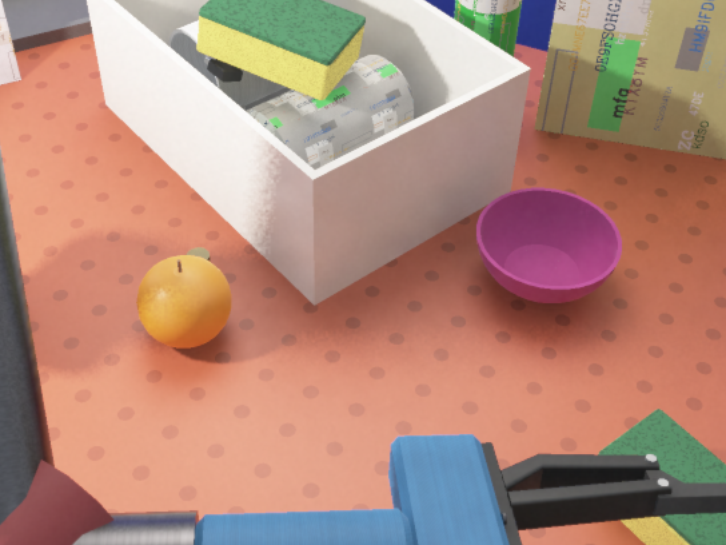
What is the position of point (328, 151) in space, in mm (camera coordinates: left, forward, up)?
(26, 795, 93)

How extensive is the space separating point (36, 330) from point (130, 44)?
0.768 feet

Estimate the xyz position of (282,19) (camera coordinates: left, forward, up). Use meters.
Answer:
(0.061, 0.776, 0.191)

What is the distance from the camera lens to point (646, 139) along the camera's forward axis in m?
0.875

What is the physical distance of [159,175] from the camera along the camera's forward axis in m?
0.841

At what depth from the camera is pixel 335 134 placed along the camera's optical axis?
79.4 cm

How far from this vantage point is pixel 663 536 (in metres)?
0.602

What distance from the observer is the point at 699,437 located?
677 mm

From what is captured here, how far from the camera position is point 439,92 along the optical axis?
84.1 centimetres

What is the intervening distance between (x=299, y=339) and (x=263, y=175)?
0.117 meters

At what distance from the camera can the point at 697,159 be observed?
2.860 ft

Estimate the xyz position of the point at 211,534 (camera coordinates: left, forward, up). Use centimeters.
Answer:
(5.4, 37.4, -9.3)

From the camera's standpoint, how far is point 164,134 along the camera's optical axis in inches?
32.55

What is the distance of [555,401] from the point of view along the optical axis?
0.694 m
